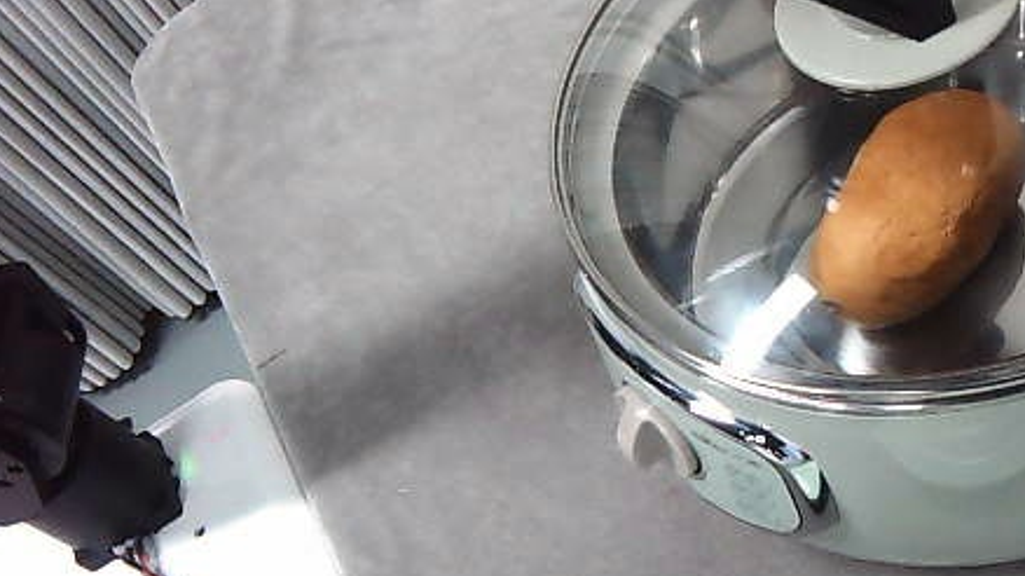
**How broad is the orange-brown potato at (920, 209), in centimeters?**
~5.7 centimeters

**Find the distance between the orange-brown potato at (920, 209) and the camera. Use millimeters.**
~352 millimeters

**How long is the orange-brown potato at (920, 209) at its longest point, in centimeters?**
~8.9 centimeters

